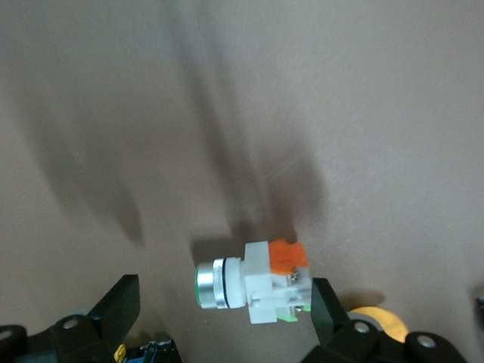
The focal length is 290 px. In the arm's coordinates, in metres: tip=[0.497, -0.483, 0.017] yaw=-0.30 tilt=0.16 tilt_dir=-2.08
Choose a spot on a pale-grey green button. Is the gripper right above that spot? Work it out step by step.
Pale-grey green button: at (252, 281)
Spot straight below the gripper: (225, 295)
Offset right in the image ≈ 0.016 m
Offset up in the image ≈ 0.016 m
Image right, in the arm's axes = (cos(yaw), sin(yaw)) = (cos(-0.30), sin(-0.30)) = (0.955, -0.296)
Image up, in the arm's axes = (-sin(yaw), cos(yaw)) = (0.296, 0.955)
Move = offset right × image right + offset up × image up = 0.016 × (0.955, -0.296) + 0.016 × (0.296, 0.955) = (0.020, 0.011) m
Goal = tip + move = (0.497, -0.483) + (0.020, 0.011) = (0.517, -0.472) m
Length of the move = √(0.020² + 0.011²) = 0.023 m
Lined up (within 0.02 m)? 0.023 ≥ 0.02, so no
